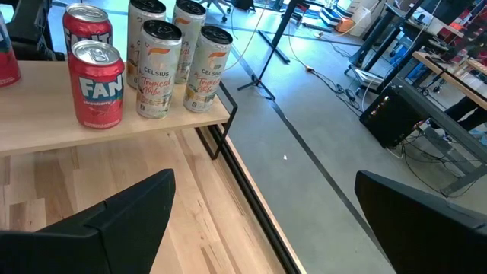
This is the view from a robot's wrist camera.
Input: After rotating the image 180 degrees, is the dark-topped can at x=214, y=45 on the left or right of the red can at x=87, y=25?
[A] left
[B] right
Output: A
Input: If the camera were rotated 180 degrees about its viewing axis, would the red can at x=87, y=25 appear to the right of the gripper?
[A] no
[B] yes
Output: B
Input: After mirroring the image left-to-right, on which side of the gripper, right or left, would the dark-topped can at x=214, y=45 sit?
[A] left
[B] right
Output: B
